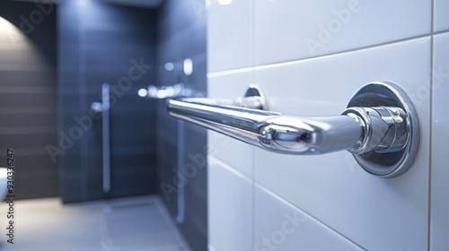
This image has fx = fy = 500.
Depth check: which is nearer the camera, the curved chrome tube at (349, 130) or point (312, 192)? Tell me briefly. Looks like the curved chrome tube at (349, 130).
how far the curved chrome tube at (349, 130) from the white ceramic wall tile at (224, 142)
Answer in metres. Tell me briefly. Approximately 0.469 meters.
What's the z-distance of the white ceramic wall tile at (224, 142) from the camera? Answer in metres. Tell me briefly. That's 0.879 meters.
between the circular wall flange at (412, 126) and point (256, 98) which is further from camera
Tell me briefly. Point (256, 98) is the farther one.
